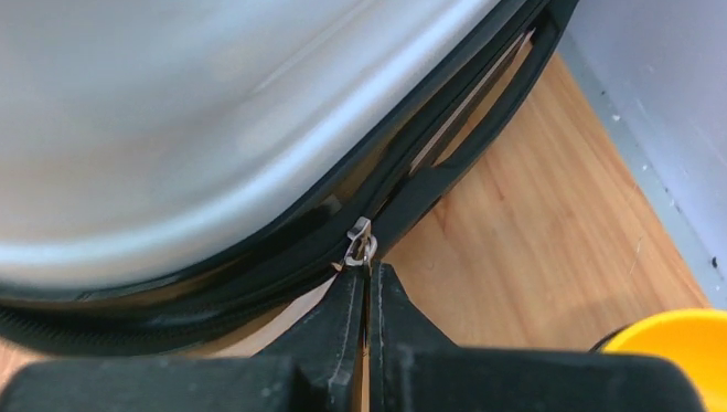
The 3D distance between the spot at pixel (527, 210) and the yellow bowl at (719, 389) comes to 13 cm.
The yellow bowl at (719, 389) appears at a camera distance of 19 cm.
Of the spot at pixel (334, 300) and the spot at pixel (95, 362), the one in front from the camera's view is the spot at pixel (95, 362).
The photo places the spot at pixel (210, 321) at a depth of 15 cm.
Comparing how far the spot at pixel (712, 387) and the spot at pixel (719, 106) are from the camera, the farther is the spot at pixel (719, 106).
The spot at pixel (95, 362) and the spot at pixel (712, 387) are 23 cm apart.
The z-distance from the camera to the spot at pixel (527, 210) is 29 cm.
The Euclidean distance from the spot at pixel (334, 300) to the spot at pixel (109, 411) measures 8 cm.
